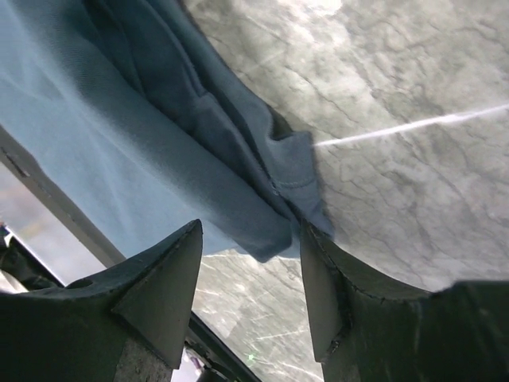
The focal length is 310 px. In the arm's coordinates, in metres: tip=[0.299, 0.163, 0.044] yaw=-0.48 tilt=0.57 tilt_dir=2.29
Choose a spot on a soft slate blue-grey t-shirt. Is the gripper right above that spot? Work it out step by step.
Soft slate blue-grey t-shirt: pixel (121, 99)
Going straight down, the gripper lands at: (249, 228)
Error right in the picture ≈ -0.049 m
Error up in the picture ≈ 0.059 m
Picture right, in the arm's axes = (cos(yaw), sin(yaw)) = (cos(-0.48), sin(-0.48)) = (0.887, -0.462)
Picture up, in the arm's axes = (-sin(yaw), cos(yaw)) = (0.462, 0.887)
Move = error right × picture right + error up × picture up = -0.049 × (0.887, -0.462) + 0.059 × (0.462, 0.887) = (-0.016, 0.075) m
Target = tip + move = (0.299, 0.163) + (-0.016, 0.075) = (0.283, 0.238) m
Length of the move = √((-0.016)² + 0.075²) = 0.077 m
Lined up (within 0.02 m)? 0.077 ≥ 0.02, so no
